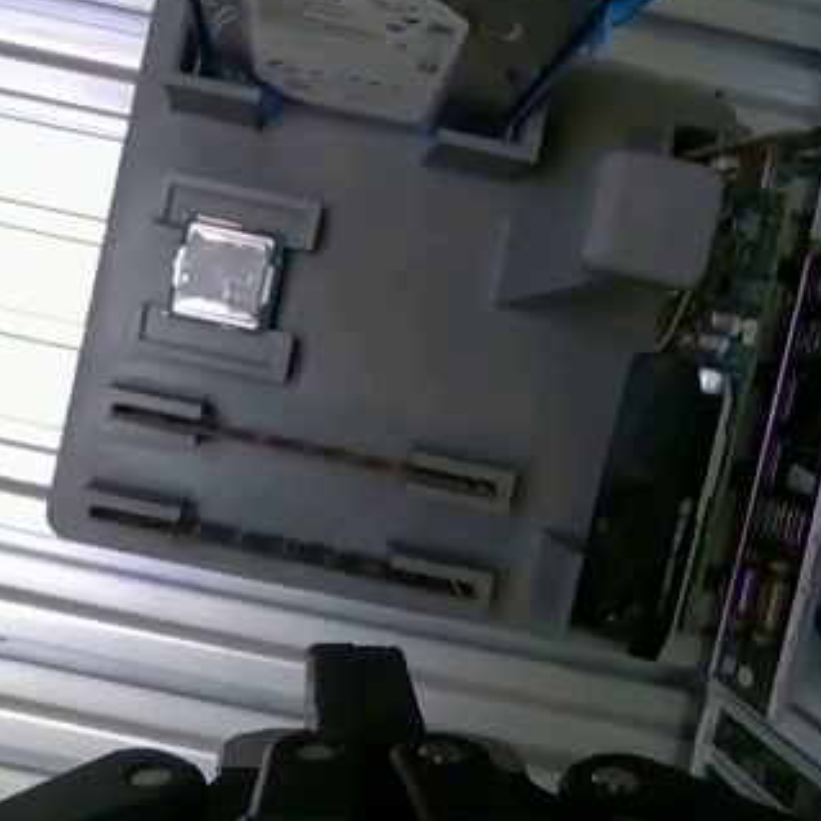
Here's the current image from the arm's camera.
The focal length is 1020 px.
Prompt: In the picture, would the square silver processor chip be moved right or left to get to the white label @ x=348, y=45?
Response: right

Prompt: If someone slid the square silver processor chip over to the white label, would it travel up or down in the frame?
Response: up

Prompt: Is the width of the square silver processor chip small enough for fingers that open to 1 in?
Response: No

